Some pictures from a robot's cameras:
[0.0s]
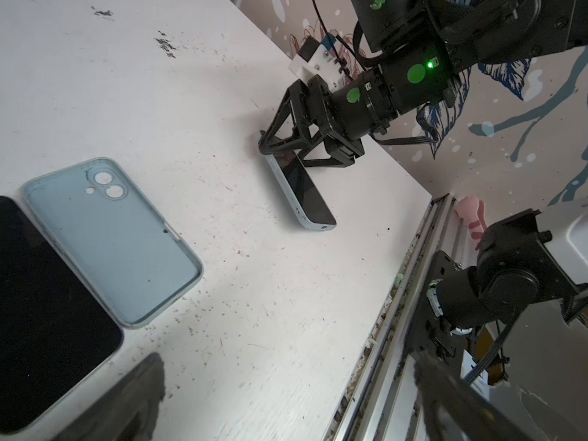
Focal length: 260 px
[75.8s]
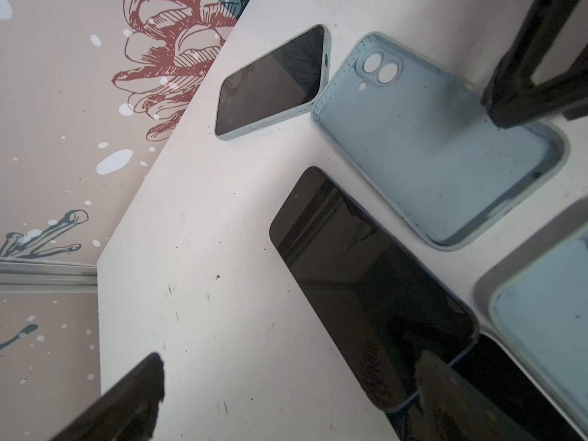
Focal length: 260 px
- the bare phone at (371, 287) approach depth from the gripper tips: 6.4 centimetres
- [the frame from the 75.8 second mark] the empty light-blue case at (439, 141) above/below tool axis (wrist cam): Up 5.6 centimetres
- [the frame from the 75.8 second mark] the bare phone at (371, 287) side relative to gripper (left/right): Right
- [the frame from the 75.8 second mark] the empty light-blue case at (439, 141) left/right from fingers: Right 9.4 centimetres
